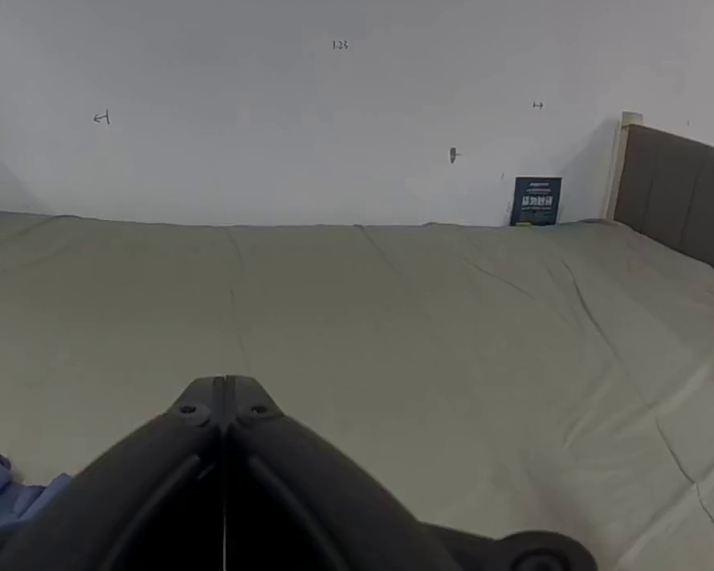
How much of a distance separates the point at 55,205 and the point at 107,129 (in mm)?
290

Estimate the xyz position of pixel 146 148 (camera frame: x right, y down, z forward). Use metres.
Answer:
(-0.552, -0.358, 1.076)

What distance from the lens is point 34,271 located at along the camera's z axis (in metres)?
0.744

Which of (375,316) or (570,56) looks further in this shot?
(570,56)

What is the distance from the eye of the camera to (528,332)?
0.787m

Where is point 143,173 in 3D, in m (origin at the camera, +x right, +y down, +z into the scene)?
(-0.572, -0.293, 1.107)

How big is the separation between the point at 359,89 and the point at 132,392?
925 millimetres

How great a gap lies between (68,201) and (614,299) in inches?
55.08

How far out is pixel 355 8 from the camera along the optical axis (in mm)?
1022

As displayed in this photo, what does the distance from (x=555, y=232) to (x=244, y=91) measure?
0.939m

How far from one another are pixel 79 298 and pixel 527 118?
1252mm

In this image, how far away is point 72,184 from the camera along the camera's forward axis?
1.078 m

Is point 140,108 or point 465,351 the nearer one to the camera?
point 465,351

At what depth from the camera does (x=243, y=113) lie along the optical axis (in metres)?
1.088

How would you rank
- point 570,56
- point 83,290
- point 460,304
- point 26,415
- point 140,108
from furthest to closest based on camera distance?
point 570,56
point 140,108
point 460,304
point 83,290
point 26,415

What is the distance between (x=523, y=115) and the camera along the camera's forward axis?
125.1 centimetres

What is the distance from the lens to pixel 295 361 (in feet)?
2.174

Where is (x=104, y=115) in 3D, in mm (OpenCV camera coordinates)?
(-661, -441, 1012)

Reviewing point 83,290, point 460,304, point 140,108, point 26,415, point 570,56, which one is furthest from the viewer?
point 570,56

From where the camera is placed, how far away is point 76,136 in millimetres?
1021

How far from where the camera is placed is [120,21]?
906 mm

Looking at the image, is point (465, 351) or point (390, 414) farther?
point (465, 351)

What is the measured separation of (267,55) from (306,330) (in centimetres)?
72.7
